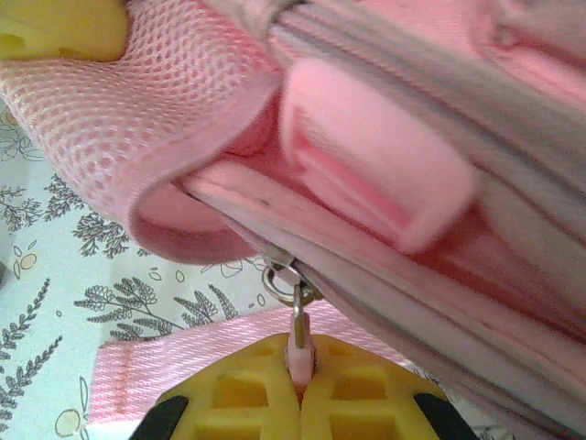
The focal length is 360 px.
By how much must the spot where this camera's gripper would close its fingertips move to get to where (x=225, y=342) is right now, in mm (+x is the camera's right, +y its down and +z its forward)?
(-25, 6, 28)

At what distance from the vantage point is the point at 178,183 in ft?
0.222

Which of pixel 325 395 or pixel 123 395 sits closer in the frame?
pixel 325 395

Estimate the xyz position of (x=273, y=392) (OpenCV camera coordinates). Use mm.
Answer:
(-4, 32, 67)

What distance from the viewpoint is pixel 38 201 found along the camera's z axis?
171 millimetres

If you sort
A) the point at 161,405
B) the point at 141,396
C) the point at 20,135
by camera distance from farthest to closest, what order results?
the point at 20,135 → the point at 141,396 → the point at 161,405

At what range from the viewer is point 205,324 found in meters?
0.127

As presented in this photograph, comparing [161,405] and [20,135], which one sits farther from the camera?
[20,135]

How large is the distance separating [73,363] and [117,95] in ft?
0.326

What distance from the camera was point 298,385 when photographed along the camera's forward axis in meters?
0.067

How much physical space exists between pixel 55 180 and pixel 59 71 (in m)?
0.116

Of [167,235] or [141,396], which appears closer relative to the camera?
[167,235]

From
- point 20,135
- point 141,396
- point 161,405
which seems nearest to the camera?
point 161,405

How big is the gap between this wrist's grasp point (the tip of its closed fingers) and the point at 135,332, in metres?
0.069

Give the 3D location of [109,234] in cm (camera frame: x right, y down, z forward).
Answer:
(-8.1, 0.6, 15.5)

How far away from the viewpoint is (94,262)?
0.148m

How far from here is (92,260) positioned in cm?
14.8

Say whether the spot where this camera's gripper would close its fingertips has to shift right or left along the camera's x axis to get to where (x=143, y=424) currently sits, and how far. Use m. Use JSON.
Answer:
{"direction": "left", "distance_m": 0.026}

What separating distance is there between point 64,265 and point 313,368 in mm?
127

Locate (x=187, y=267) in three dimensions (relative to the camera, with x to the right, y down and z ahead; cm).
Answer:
(-4.3, 1.9, 14.0)

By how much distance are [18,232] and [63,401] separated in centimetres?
8.5

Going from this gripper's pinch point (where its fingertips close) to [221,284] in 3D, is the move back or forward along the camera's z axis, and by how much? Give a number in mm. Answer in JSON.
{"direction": "forward", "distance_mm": 41}

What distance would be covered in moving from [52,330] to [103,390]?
3.5cm

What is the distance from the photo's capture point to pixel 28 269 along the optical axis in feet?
0.494

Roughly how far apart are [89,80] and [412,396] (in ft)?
0.314

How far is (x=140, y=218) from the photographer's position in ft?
0.222

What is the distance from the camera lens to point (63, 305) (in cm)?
13.9
